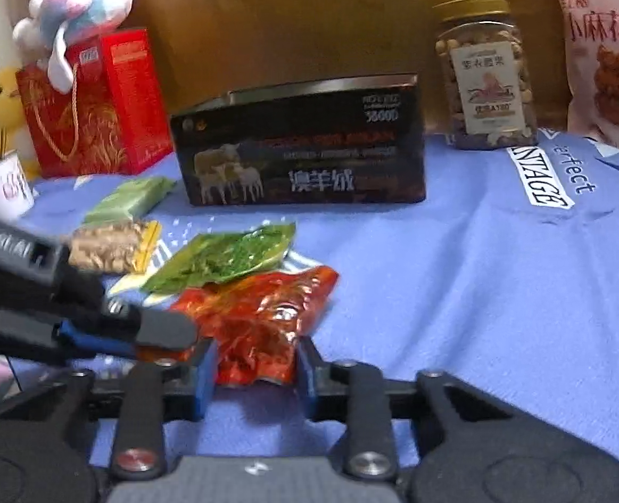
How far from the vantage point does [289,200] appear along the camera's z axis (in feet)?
0.98

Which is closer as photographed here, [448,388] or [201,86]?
[448,388]

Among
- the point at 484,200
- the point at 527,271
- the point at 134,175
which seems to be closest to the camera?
the point at 527,271

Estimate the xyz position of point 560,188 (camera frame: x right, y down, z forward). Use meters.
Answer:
(0.189, -0.046, 0.249)

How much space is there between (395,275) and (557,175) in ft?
0.60

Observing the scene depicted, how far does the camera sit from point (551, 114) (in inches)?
15.31

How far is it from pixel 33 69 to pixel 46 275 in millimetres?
518

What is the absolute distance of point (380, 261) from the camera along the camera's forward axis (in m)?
0.21

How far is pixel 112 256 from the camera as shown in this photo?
24.4cm

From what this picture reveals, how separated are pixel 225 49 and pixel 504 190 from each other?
0.40 m

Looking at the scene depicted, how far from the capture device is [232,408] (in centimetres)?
14.0

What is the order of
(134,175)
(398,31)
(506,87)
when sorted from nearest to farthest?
1. (506,87)
2. (398,31)
3. (134,175)

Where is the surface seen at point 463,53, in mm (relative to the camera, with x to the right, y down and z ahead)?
(153, -184, 322)

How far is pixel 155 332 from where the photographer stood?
130mm

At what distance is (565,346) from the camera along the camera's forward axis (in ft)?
0.45

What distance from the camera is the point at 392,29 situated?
15.95 inches

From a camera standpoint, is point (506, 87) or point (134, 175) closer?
point (506, 87)

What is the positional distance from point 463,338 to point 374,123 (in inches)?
6.17

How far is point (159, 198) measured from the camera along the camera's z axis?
33.4 centimetres

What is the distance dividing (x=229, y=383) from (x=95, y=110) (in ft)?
1.45

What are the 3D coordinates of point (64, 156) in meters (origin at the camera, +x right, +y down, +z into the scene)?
(-0.344, -0.138, 0.473)

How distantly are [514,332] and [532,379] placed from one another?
0.082 ft

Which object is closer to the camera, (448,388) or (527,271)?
(448,388)
